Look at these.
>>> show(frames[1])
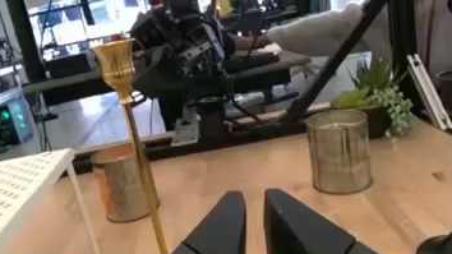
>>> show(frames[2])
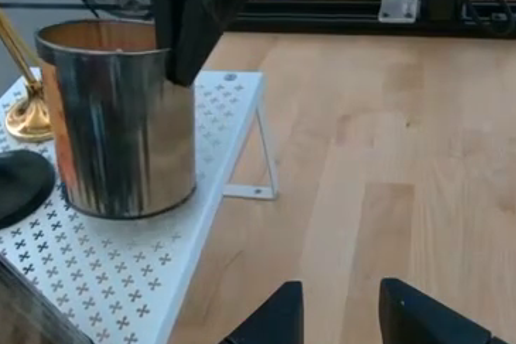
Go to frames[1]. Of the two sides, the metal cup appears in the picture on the right.
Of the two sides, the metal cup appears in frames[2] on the left.
